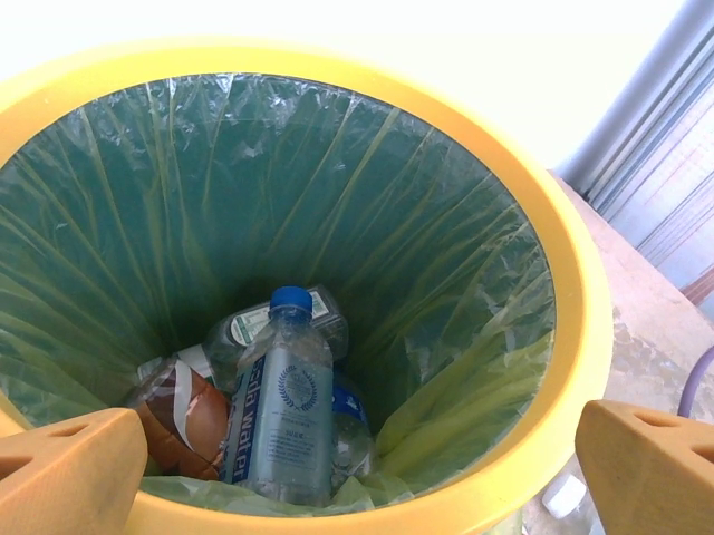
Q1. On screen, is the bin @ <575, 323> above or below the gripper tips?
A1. above

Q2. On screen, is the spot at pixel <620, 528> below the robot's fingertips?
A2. yes

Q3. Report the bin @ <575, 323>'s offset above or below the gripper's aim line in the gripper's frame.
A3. 27 millimeters down

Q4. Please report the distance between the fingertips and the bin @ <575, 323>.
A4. approximately 122 millimeters

